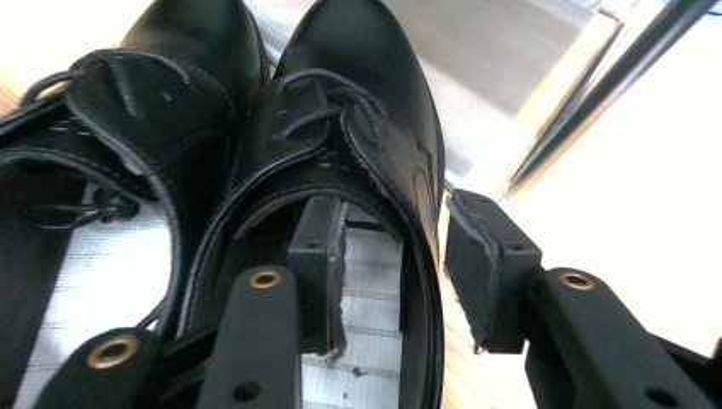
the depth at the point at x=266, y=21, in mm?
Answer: 283
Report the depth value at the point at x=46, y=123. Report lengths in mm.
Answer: 110
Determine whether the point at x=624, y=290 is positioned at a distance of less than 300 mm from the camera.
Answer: Yes
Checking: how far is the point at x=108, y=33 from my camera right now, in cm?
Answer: 26.3
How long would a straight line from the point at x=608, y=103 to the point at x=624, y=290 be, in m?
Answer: 0.136
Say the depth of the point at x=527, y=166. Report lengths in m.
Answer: 0.182
